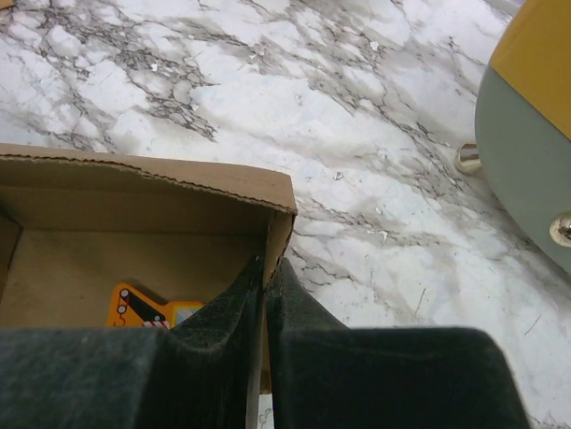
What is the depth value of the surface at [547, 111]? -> roughly 8.2 inches
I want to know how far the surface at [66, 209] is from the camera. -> roughly 8.4 inches
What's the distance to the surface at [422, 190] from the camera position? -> roughly 11.6 inches
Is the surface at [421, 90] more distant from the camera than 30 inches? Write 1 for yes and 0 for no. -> 0
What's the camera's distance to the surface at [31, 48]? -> roughly 12.3 inches
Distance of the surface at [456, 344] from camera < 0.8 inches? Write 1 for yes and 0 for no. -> 0
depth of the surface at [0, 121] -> roughly 11.1 inches
